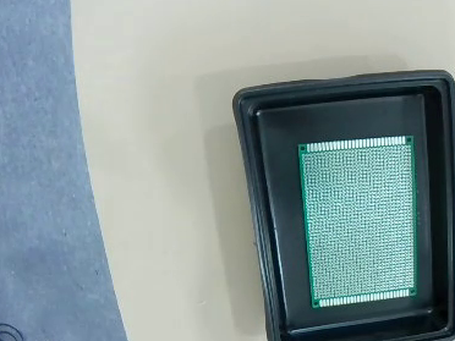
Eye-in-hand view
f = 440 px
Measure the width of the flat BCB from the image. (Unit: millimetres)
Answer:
About 80 millimeters, judging by the image.
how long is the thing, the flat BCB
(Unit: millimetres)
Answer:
Estimated 118 millimeters.
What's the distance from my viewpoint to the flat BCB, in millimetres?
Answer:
It's about 303 millimeters away.
